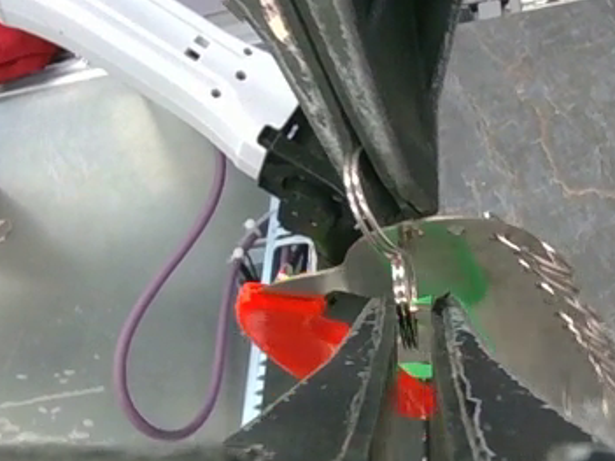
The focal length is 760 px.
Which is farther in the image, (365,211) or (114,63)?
(114,63)

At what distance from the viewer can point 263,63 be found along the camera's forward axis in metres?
0.459

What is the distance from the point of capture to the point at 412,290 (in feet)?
0.475

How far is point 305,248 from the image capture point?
0.587 metres

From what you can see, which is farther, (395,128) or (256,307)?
(256,307)

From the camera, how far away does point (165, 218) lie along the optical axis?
2.169 ft

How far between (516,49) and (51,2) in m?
0.367

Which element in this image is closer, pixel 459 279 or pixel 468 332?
pixel 468 332

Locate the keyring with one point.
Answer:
[353, 179]

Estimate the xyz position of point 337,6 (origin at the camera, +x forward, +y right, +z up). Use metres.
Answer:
(0.141, 0.006, 0.042)

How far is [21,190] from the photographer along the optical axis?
0.747m

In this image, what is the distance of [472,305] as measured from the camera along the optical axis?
0.152 meters

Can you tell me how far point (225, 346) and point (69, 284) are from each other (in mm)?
168

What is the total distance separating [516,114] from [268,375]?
27.6 centimetres

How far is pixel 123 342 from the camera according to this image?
50.3 cm

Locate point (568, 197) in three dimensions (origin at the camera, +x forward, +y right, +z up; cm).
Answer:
(52.7, 18.9, 2.4)

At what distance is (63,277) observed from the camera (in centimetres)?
66.4

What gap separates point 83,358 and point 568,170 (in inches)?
15.44
